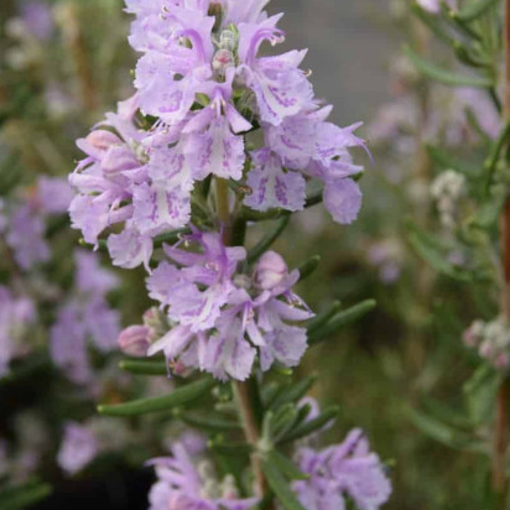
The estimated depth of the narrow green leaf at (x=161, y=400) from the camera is 24.4 centimetres.
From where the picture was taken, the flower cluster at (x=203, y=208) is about 22.8 centimetres away.
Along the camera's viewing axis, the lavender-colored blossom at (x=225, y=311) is 22.3 centimetres out.
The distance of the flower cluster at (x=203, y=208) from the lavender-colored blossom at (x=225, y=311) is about 1.6 centimetres.
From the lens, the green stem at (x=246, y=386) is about 24.2 centimetres away.
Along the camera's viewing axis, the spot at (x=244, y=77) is 21.2 centimetres out.
